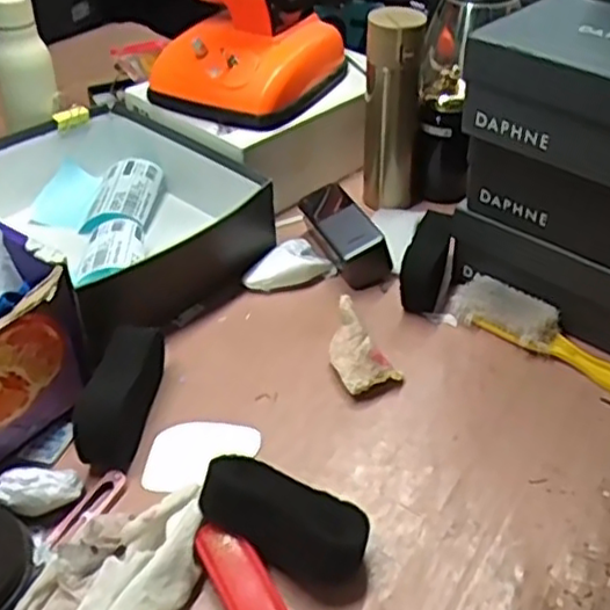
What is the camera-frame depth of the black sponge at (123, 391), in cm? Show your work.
Edges: (146, 327), (95, 474)
Physical size across the view ≈ 13.2 cm
Apparent size = √((146 - 95)² + (474 - 327)²) = 156 px
Focal length ≈ 770 px
Depth = focal length × physical size / apparent size = 770 × 13.2 / 156 = 65.2 cm
